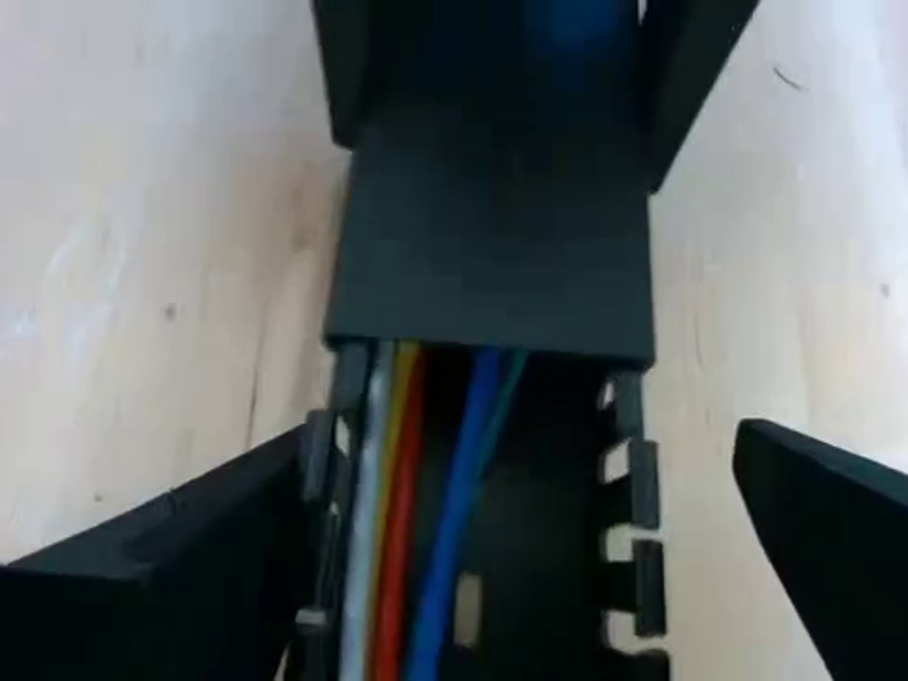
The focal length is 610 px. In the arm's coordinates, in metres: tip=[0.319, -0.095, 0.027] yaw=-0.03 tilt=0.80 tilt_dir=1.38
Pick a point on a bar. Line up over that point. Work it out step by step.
Bar: at (490, 246)
Spot straight below the gripper: (508, 470)
Gap right in the image ≈ -0.010 m
Gap up in the image ≈ 0.028 m
Image right, in the arm's axes = (cos(yaw), sin(yaw)) = (cos(-0.03), sin(-0.03)) = (1.000, -0.030)
Image up, in the arm's axes = (-sin(yaw), cos(yaw)) = (0.030, 1.000)
Move = gap right × image right + gap up × image up = -0.010 × (1.000, -0.030) + 0.028 × (0.030, 1.000) = (-0.009, 0.028) m
New position = tip + move = (0.319, -0.095) + (-0.009, 0.028) = (0.310, -0.067) m
Length of the move = √((-0.009)² + 0.028²) = 0.029 m
Lined up before the move (within 0.02 m)? 0.029 ≥ 0.02, so no
